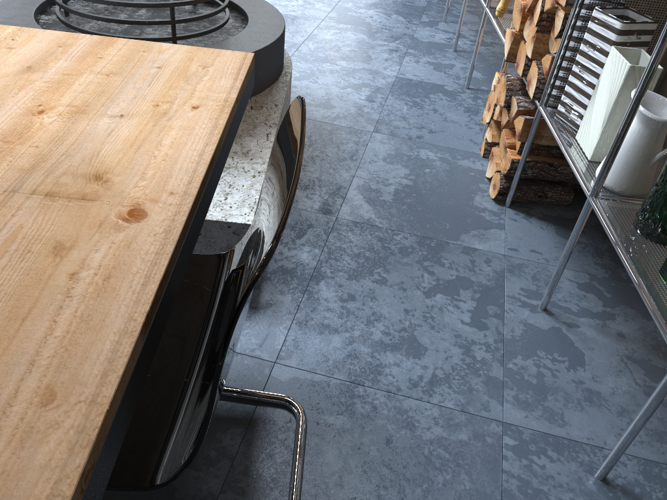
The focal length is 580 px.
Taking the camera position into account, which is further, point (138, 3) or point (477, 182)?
point (477, 182)

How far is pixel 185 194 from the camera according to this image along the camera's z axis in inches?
32.8

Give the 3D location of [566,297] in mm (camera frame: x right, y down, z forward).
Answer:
(746, 155, 1851)

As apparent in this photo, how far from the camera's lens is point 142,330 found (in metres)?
0.64

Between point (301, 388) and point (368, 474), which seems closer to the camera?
point (368, 474)

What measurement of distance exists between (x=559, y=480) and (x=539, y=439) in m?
0.11

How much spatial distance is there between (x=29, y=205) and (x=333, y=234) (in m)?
1.28

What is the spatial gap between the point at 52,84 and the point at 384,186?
55.1 inches

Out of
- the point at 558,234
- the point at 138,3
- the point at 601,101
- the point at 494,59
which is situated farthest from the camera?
the point at 494,59

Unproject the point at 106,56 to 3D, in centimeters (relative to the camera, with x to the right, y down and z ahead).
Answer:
(-47, -40, 119)

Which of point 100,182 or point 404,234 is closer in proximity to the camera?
point 100,182

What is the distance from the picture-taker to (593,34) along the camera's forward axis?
5.64ft

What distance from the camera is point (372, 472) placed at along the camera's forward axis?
4.29 feet

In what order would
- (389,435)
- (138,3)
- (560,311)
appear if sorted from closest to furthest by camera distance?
(389,435) < (560,311) < (138,3)

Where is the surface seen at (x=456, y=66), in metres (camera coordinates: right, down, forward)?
(0.71, -1.06, 3.36)

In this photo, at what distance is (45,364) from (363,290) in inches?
49.6

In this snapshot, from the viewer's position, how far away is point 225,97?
1.09m

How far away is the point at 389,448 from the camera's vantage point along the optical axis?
136 centimetres

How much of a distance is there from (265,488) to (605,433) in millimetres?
858

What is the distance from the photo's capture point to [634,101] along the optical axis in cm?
136

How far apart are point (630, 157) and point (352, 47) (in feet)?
7.42

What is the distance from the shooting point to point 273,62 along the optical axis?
7.39 ft

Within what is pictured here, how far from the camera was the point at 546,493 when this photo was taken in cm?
131
